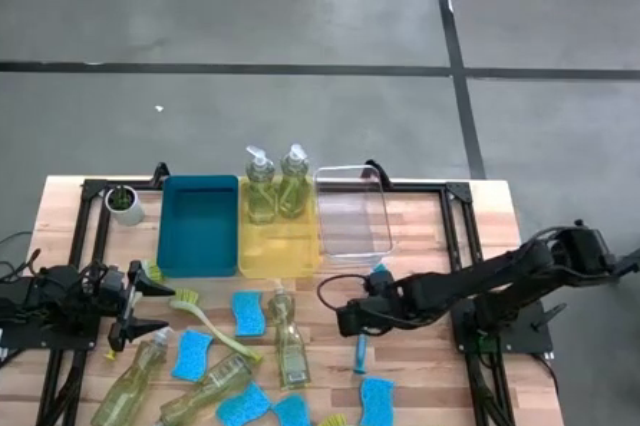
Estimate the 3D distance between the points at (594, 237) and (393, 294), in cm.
30.9
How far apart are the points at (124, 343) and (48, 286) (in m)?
0.17
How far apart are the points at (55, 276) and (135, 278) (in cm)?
16.1
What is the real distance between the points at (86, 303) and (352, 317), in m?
0.49
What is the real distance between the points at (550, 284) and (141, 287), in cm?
73.6
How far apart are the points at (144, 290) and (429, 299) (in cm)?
54.0
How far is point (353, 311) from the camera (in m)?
0.83
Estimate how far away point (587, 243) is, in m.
0.68
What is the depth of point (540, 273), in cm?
67.0
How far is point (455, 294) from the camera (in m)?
0.73
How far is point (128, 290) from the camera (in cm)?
90.1
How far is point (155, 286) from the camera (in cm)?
90.6
